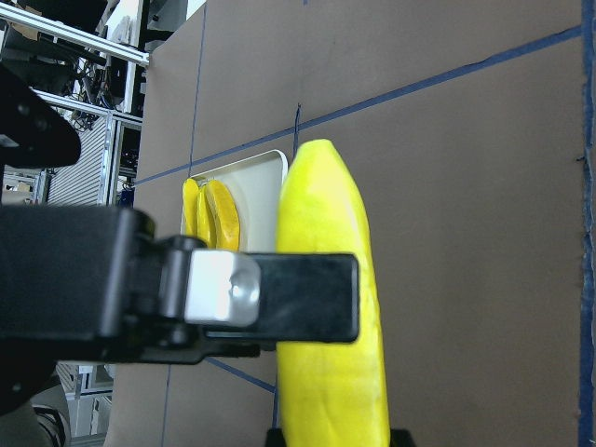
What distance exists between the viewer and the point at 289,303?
0.109 metres

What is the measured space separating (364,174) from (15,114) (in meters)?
0.430

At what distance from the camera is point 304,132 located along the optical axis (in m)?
0.656

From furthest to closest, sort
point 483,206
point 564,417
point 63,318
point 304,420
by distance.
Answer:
point 483,206 > point 564,417 > point 304,420 > point 63,318

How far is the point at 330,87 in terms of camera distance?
2.032ft

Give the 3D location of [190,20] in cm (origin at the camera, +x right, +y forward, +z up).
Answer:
(-27.8, 109.9, 51.4)

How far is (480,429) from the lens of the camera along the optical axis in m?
0.387

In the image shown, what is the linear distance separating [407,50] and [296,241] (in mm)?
429

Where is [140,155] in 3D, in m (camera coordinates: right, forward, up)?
(-0.480, 1.300, 0.200)

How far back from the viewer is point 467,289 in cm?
41.4

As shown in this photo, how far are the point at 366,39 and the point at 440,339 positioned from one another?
0.389 m

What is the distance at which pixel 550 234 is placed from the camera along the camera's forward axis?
0.361 metres

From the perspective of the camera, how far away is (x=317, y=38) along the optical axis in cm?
65.8

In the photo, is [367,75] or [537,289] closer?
[537,289]

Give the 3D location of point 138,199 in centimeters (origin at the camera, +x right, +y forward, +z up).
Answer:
(-47.1, 126.2, 6.6)

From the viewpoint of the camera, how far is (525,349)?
14.39 inches

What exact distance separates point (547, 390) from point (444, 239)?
0.159 meters

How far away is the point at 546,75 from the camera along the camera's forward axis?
379 mm

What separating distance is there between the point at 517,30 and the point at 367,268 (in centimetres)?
37.0

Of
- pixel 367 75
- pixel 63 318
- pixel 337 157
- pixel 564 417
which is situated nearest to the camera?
pixel 63 318

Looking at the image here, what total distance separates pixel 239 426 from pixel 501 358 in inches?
18.39

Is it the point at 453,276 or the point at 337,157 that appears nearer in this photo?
the point at 337,157

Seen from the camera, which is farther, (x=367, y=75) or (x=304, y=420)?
(x=367, y=75)
